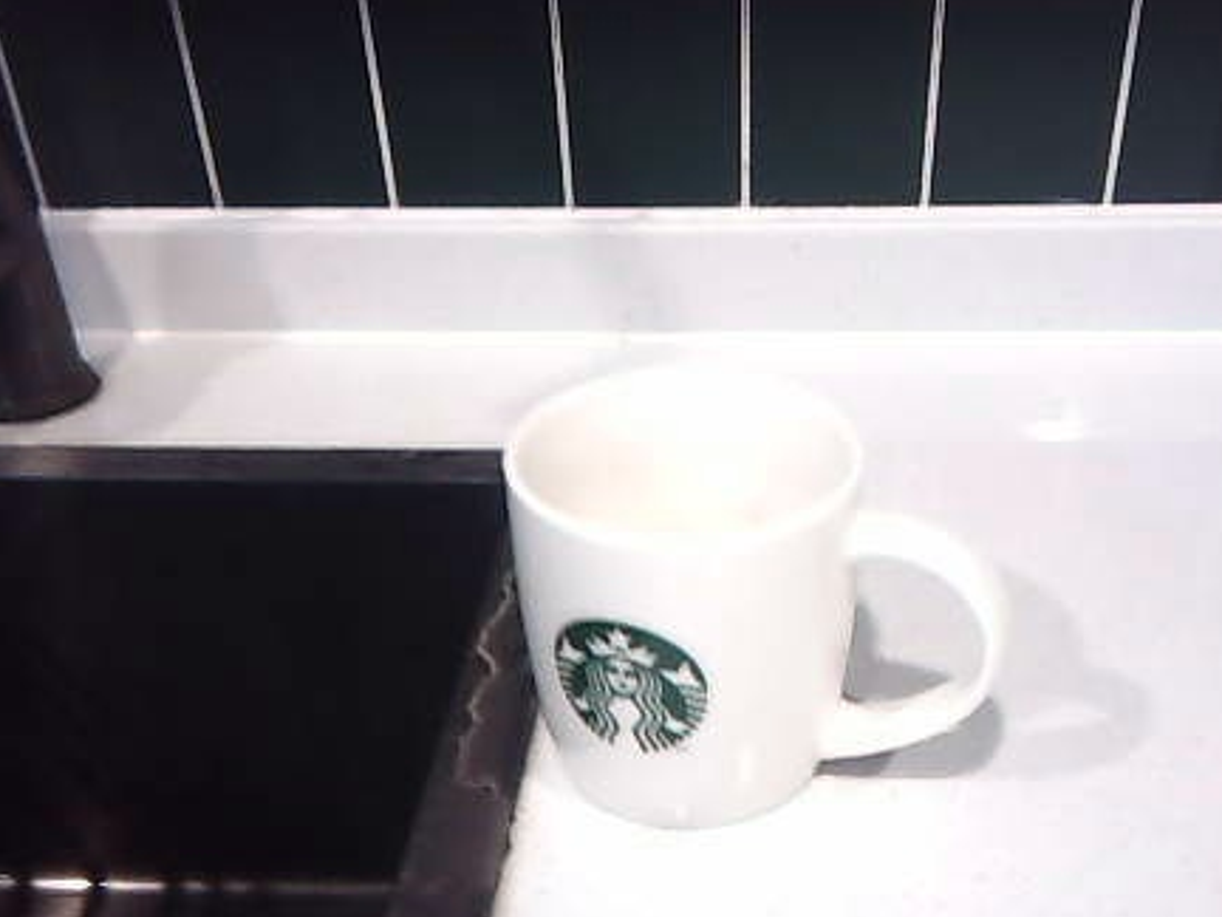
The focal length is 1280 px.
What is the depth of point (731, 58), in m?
0.532
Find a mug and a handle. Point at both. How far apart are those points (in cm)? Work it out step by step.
Mug: pixel (717, 553), depth ≈ 27.7 cm
Handle: pixel (861, 728), depth ≈ 32.9 cm
Difference across the image ≈ 6.0 cm
Depth difference = 32.9 - 27.7 = 5.2 cm
Distance = √(difference across the image² + depth difference²) = √(6.0² + 5.2²) = 7.9 cm
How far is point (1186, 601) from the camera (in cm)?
40.5
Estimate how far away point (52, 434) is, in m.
0.511
